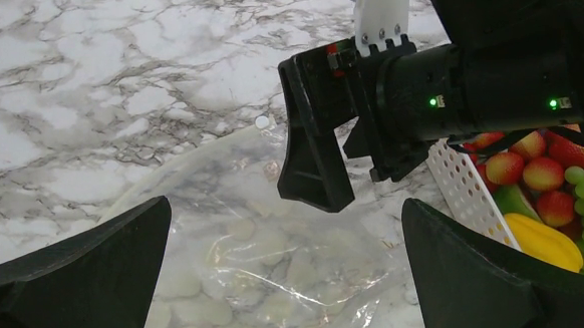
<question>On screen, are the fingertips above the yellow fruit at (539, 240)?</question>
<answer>Yes.</answer>
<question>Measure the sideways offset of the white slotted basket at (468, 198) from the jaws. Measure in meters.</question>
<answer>I'd say 0.185 meters right.</answer>
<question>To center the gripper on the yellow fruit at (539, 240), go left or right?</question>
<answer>The yellow fruit at (539, 240)? right.</answer>
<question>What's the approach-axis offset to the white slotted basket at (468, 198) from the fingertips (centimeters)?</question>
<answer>Roughly 15.6 centimeters.</answer>
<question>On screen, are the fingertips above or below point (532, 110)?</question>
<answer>The fingertips appear below point (532, 110) in the photo.</answer>
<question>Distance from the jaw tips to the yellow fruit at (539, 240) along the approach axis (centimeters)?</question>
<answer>10.3 centimeters ahead.</answer>
